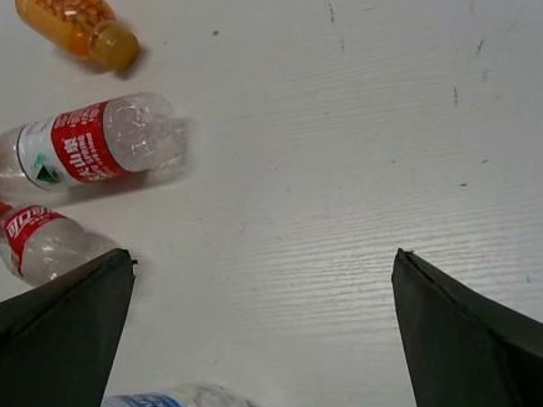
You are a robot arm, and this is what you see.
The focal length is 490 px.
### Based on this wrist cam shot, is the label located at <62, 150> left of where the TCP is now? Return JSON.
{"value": true}

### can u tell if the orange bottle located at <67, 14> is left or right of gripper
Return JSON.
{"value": "left"}

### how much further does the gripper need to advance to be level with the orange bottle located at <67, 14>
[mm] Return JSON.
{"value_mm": 337}

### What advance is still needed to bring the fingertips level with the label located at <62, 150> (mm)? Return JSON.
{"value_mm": 203}

